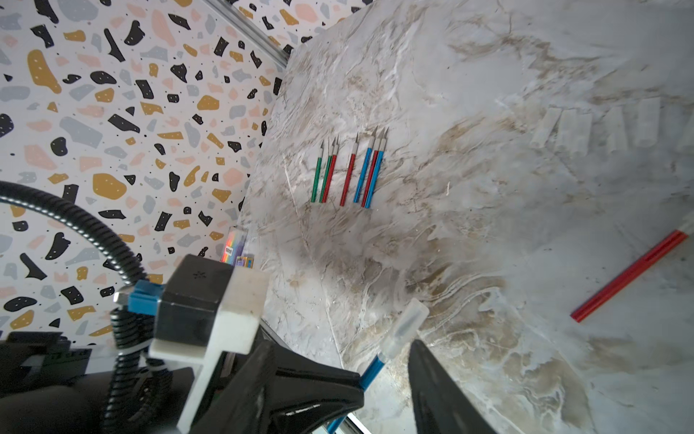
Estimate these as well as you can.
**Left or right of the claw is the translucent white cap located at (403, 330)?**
right

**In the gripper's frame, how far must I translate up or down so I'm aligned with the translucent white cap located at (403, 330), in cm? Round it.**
down: 4 cm

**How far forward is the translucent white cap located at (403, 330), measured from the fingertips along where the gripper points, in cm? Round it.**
approx. 4 cm

